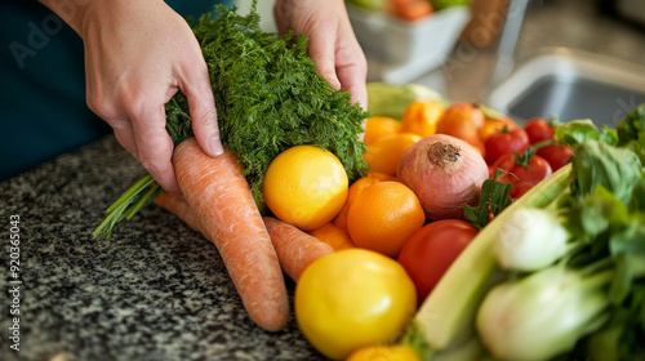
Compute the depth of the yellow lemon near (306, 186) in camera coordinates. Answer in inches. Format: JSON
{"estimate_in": 22.4}
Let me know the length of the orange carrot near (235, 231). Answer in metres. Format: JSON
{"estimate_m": 0.180}
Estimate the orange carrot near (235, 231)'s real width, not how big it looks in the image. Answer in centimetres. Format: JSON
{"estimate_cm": 4.8}
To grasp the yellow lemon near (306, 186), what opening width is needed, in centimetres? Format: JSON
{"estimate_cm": 7.1}
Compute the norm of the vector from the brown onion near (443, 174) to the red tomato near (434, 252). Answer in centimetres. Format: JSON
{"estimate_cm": 8.0}
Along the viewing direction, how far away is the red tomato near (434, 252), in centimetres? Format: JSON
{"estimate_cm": 52.6}
